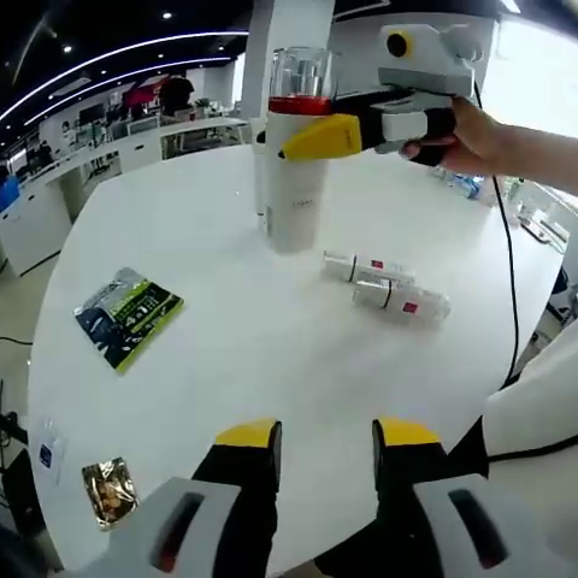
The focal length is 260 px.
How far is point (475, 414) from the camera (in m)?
0.214
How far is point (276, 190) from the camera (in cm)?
15.9
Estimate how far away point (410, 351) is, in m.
0.264
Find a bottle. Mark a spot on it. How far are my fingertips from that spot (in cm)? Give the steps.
Where the fingertips would meet: pixel (318, 403), depth ≈ 12.4 cm
Bottle: pixel (348, 267), depth ≈ 31.6 cm
Forward = object depth - fingertip depth = 31.6 - 12.4 = 19.2 cm
Right of the fingertips ≈ 3.4 cm
Down from the fingertips ≈ -9.8 cm
Total distance = √(forward² + right² + down²) = √(19.2² + 3.4² + (-9.8)²) = 21.8 cm
